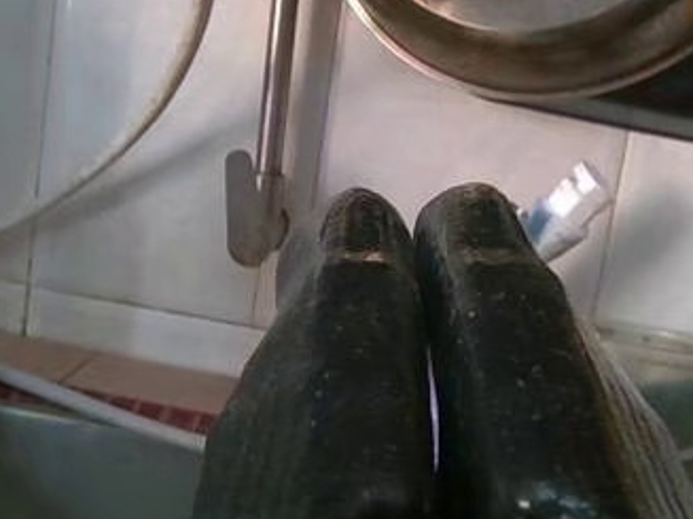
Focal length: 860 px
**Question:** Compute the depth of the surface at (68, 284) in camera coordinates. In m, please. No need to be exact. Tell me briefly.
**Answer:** 0.59 m, roughly.

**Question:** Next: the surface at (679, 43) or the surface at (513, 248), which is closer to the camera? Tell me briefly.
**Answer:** It looks like the surface at (513, 248) is nearer.

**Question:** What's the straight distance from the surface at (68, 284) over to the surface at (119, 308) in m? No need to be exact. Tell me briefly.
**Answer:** approx 0.04 m

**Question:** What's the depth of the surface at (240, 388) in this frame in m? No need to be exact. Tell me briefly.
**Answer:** The camera is 0.07 m from the surface at (240, 388).

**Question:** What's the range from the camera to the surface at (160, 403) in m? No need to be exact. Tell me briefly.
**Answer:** That's 0.53 m.

